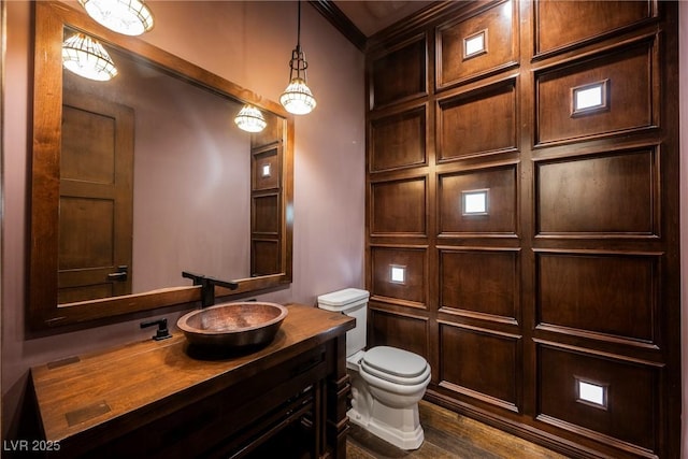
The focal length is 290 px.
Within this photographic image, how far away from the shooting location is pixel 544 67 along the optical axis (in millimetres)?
1668

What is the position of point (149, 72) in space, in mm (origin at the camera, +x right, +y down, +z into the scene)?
(-816, -660, 1211)

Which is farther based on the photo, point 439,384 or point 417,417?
point 439,384

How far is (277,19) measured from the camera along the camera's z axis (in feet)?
5.69

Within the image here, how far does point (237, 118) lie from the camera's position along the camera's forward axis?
5.10 feet

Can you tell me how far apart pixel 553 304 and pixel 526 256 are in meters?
0.30

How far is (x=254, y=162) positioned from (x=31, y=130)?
0.87m

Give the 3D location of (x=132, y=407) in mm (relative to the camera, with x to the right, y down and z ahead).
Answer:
(-538, 455, 733)

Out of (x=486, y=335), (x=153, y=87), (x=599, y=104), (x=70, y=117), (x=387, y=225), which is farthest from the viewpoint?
(x=387, y=225)

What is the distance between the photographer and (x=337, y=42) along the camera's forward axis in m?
2.16

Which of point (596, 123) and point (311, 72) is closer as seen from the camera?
point (596, 123)

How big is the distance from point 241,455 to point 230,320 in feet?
1.67

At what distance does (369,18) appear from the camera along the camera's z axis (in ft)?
7.20

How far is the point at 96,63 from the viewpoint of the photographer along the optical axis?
1.06m

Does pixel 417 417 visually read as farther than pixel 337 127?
No

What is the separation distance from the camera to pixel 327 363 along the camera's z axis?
1.34 metres

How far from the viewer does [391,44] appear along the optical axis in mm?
2311

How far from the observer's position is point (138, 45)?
1.15m

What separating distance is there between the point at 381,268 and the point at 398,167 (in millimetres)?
832

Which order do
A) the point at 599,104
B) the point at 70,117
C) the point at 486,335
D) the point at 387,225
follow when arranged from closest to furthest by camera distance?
the point at 70,117
the point at 599,104
the point at 486,335
the point at 387,225

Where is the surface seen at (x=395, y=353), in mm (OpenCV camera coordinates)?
(334, 807, 1880)

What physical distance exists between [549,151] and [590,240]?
21.3 inches

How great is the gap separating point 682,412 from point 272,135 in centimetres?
247
